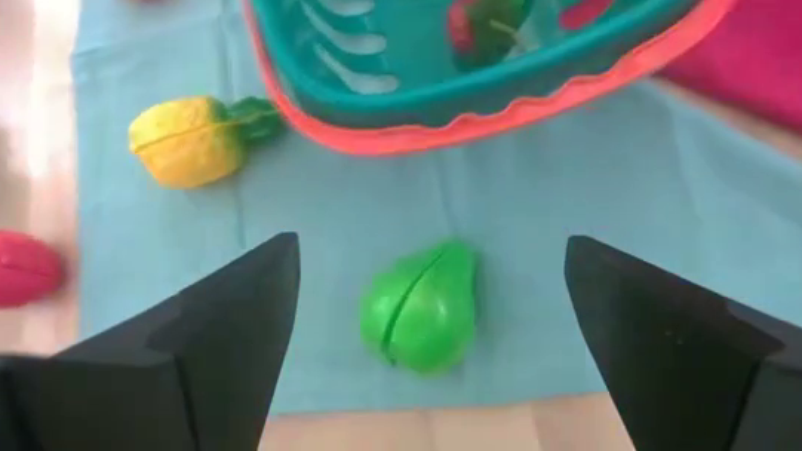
What is the distance between the camera and the green pear-shaped toy fruit? Round it.

8 inches

In this image, is the green pear-shaped toy fruit narrower than 0.77 inches?

no

